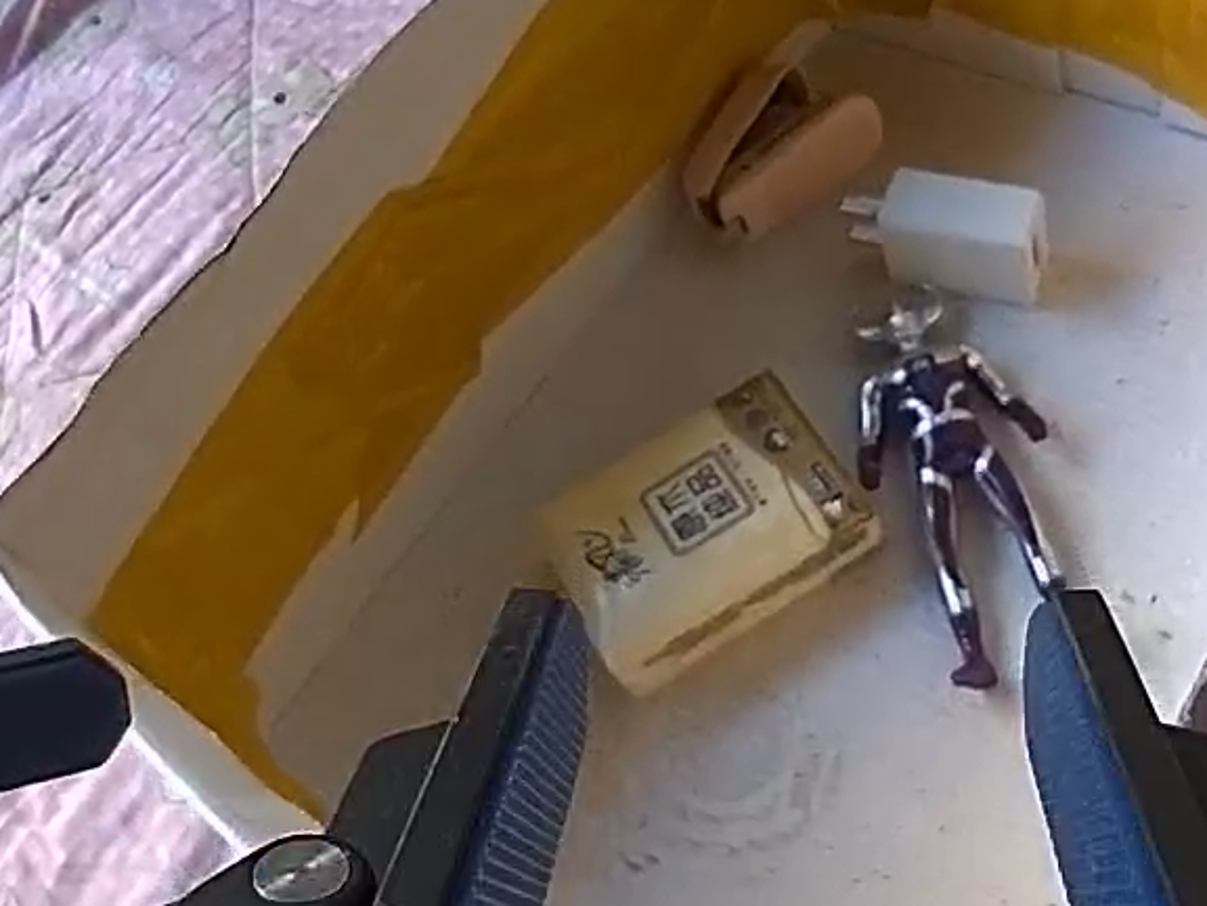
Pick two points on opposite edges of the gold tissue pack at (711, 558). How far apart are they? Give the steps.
Actual span ≈ 5.5 cm
Edge pixels: (640, 447), (755, 627)
Span in the image = √((755 - 640)² + (627 - 447)²) = 214 px
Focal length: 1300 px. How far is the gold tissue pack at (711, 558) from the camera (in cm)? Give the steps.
Depth = focal length · actual span / span in the image = 1300 · 5.5 / 214 = 33.4 cm
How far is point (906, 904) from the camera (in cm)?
26.6
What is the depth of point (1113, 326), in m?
0.349
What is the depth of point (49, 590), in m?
0.248
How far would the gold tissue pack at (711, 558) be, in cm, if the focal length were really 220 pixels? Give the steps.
Depth = focal length · actual span / span in the image = 220 · 5.5 / 214 = 5.7 cm
